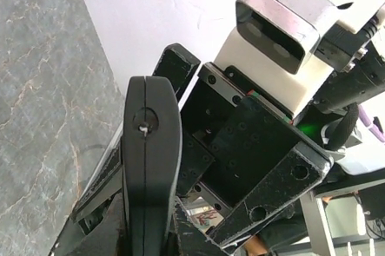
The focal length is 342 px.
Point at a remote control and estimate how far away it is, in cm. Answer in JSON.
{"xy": [150, 168], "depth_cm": 7.7}
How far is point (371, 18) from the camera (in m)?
0.15
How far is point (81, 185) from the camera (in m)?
0.47
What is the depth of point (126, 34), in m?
0.69
